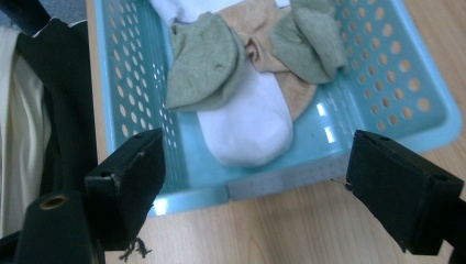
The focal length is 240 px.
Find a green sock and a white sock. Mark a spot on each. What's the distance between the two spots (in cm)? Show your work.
Green sock: pixel (208, 57), depth: about 20.1 cm
White sock: pixel (246, 128), depth: about 20.4 cm
Gap across the image: about 6.8 cm
Depth gap = 20.4 - 20.1 = 0.3 cm
Distance = sqrt(gap across the image^2 + depth gap^2) = sqrt(6.8^2 + 0.3^2) = 6.8 cm
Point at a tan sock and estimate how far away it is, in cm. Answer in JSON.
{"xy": [251, 17], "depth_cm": 23.1}
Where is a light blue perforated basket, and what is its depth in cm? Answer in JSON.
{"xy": [389, 99], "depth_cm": 18.6}
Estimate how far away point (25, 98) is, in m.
0.249
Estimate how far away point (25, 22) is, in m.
0.444
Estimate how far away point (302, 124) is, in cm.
22.6
